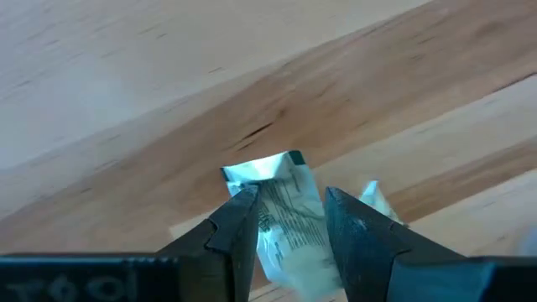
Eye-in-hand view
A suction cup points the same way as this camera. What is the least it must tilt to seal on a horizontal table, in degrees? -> 16
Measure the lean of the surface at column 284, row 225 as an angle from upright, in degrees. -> 75
